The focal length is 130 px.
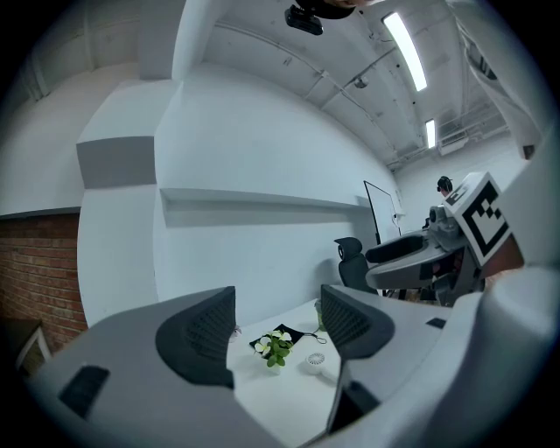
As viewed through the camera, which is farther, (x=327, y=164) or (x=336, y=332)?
(x=327, y=164)

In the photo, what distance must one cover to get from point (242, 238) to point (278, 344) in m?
0.578

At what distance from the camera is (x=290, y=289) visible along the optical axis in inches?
33.49

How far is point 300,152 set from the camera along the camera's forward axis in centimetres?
100.5

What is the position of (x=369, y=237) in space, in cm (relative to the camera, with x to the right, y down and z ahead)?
(126.7, 20.6, 162.0)

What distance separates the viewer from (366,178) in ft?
5.605

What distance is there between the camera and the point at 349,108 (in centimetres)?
157.1

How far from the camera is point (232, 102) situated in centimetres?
77.6

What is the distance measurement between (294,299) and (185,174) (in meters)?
0.999

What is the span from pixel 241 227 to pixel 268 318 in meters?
0.601

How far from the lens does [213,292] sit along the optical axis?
8.1cm

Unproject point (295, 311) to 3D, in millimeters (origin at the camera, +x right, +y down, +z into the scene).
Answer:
(102, 540, 715)

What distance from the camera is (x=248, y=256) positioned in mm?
764

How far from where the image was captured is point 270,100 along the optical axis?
1.025 m

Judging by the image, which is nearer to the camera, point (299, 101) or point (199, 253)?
point (199, 253)

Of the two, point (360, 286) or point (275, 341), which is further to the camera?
point (360, 286)

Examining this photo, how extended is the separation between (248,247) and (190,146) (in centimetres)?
65.5
